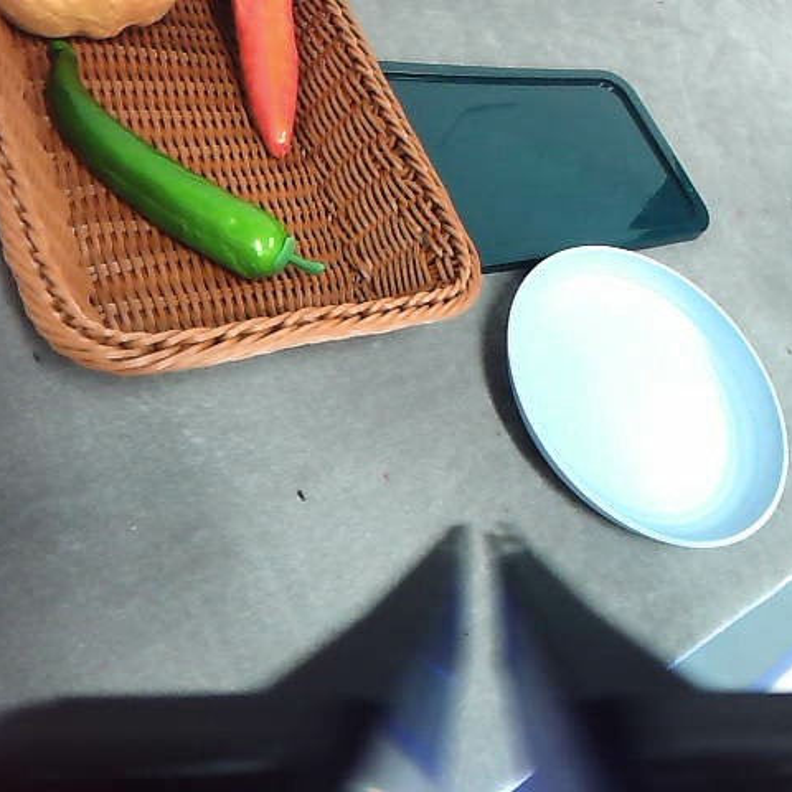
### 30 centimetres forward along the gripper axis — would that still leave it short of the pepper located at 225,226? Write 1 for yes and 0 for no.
0

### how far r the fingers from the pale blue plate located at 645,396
Approximately 35.1 centimetres

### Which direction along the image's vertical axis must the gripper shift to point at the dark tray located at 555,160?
Up

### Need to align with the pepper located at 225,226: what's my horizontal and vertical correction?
Left: 11.4 centimetres, then up: 2.6 centimetres

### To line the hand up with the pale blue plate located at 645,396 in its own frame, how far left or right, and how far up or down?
Right: 10.3 centimetres, then down: 9.2 centimetres

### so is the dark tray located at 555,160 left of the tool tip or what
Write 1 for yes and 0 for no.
0

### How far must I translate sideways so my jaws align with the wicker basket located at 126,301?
Left: 15.6 centimetres

